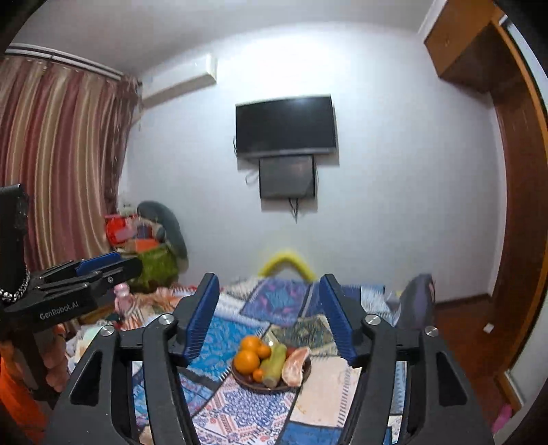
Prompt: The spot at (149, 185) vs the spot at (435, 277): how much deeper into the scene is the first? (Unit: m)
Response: Around 0.51 m, I think.

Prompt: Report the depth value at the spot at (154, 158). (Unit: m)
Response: I'd say 1.77 m.

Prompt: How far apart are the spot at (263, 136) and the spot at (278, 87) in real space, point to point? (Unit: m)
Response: Just about 0.46 m.

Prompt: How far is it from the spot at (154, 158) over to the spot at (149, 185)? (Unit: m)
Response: 0.27 m or so.

